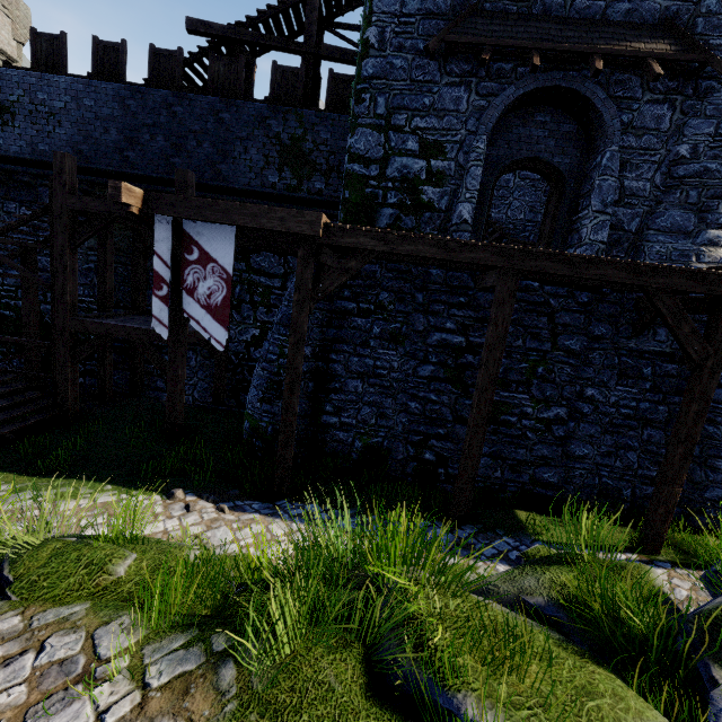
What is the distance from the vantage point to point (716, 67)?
24.8 feet

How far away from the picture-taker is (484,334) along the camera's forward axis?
931 centimetres

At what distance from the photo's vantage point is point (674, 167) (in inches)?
340

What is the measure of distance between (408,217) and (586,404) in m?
6.62

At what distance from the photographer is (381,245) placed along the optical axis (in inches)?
276

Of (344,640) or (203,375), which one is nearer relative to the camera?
(344,640)

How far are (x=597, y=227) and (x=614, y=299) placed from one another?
1.84m

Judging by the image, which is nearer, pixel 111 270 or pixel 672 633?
pixel 672 633

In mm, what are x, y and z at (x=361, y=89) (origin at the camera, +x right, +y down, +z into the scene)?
(14, -6934, 9227)

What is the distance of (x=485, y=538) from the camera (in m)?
7.49

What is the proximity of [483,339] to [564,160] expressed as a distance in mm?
5338

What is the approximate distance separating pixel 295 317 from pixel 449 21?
8.18 m

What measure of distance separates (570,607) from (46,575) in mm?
4803

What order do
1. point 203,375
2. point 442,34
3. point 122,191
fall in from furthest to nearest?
1. point 203,375
2. point 442,34
3. point 122,191

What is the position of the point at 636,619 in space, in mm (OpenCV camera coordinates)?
(2133, 2002, 2791)

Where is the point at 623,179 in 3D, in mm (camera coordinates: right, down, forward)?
(6426, -4436, 8844)

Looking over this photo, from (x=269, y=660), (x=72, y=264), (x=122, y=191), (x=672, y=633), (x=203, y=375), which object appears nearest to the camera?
(x=269, y=660)

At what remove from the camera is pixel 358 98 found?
930 centimetres

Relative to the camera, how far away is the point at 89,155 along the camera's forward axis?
11.7 metres

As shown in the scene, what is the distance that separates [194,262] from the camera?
7.74 metres

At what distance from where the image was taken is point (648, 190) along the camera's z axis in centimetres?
882

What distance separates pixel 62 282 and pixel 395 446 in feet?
31.7

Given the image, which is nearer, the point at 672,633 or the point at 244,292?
the point at 672,633
